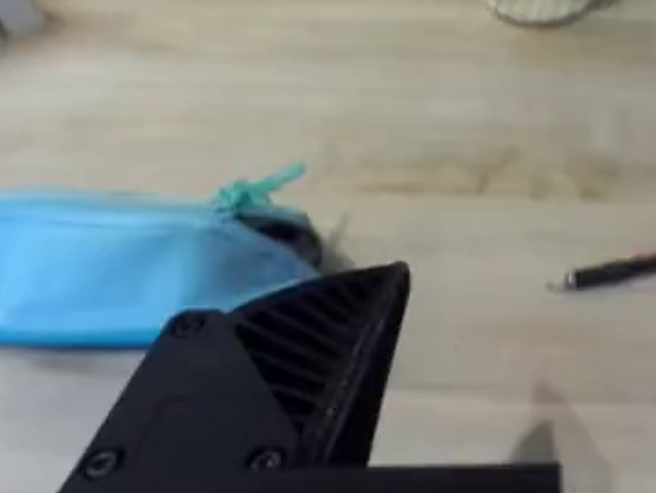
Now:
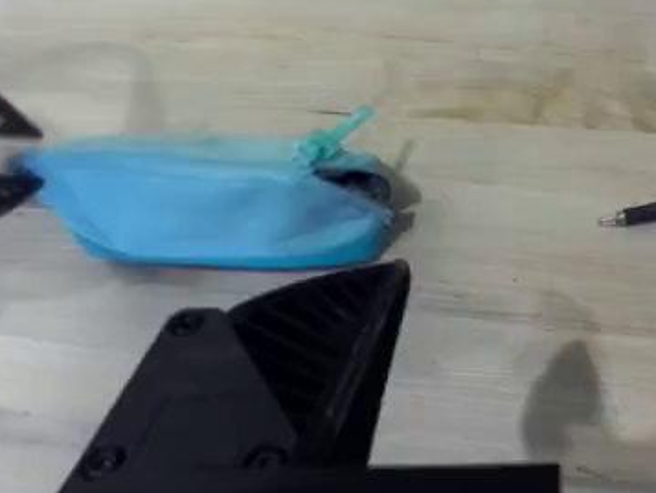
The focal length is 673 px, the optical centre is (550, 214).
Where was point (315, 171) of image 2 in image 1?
[236, 216]
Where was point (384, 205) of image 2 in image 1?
[314, 268]
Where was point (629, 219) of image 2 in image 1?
[579, 282]
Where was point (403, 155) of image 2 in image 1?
[340, 227]
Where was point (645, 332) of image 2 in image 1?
[603, 401]
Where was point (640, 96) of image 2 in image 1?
[586, 169]
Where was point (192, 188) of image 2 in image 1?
[95, 236]
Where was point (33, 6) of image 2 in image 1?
out of view
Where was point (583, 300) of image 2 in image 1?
[532, 370]
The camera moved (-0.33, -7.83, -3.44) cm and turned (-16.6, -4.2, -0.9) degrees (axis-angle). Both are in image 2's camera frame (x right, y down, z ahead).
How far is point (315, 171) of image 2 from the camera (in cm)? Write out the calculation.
In image 1: (236, 216)
Lens distortion: small
Without the rotation = (236, 216) rotated by (16.6, 4.2, 0.9) degrees = (284, 14)
Parallax in y = 14 − 171 = -157 px
Pixels from centre = 14 − 214 = -200 px
Depth = (focal length × move down − pixels from centre × move ahead) / parallax = (673 × (-7.83) − (-200) × (-3.44)) / (-157) = (-5269.59 − 688) / (-157) = -5957.59 / (-157) = 37.9 cm
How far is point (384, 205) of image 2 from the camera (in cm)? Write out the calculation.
In image 1: (314, 268)
Lens distortion: small
Without the rotation = (314, 268) rotated by (16.6, 4.2, 0.9) degrees = (365, 68)
Parallax in y = 68 − 205 = -137 px
Pixels from centre = 68 − 214 = -146 px
Depth = (focal length × move down − pixels from centre × move ahead) / parallax = (673 × (-7.83) − (-146) × (-3.44)) / (-137) = (-5269.59 − 502.24) / (-137) = -5771.83 / (-137) = 42.1 cm
